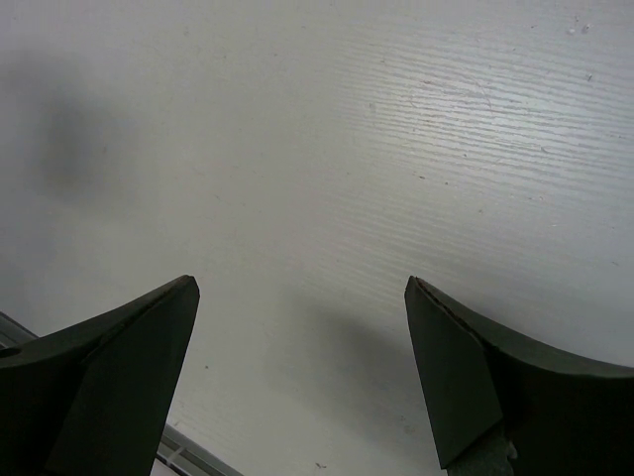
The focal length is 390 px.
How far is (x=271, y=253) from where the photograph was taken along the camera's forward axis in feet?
0.869

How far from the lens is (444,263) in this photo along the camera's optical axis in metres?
0.218

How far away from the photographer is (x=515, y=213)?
201 mm

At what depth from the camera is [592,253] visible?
0.617 ft

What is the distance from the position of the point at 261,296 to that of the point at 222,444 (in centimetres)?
12.7

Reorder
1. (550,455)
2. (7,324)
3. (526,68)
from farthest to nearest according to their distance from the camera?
(7,324) > (526,68) > (550,455)

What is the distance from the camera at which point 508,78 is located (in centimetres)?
19.7

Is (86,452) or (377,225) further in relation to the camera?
(377,225)

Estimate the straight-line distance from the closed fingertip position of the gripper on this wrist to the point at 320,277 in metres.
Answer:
0.102

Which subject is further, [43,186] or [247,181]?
[43,186]

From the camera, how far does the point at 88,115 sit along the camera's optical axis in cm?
33.1

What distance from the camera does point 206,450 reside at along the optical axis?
12.05 inches

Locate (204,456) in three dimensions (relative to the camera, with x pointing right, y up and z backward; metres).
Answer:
(-0.090, -0.170, -0.308)

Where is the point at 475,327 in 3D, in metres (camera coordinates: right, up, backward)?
(0.039, -0.020, -0.094)

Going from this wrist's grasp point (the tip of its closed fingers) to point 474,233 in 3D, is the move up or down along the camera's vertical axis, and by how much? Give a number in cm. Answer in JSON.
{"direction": "up", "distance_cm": 2.2}

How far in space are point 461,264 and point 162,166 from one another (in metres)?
0.229

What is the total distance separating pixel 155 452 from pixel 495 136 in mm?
204

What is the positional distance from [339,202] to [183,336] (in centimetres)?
13.5

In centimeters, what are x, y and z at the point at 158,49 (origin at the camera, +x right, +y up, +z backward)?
(-12.1, 14.8, -29.3)

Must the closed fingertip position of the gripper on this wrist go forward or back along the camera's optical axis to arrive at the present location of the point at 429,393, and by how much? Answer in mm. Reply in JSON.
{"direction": "back", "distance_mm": 29}

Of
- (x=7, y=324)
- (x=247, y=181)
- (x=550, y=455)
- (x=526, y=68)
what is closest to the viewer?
(x=550, y=455)

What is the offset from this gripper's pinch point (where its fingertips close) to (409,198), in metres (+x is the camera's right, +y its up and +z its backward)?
(0.059, 0.043, -0.074)

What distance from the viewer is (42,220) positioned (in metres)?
0.370

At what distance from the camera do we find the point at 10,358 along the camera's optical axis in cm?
7.1

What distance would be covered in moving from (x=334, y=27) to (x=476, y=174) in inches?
4.86

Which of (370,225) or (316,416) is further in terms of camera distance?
(316,416)

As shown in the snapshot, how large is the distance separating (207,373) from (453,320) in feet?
0.804
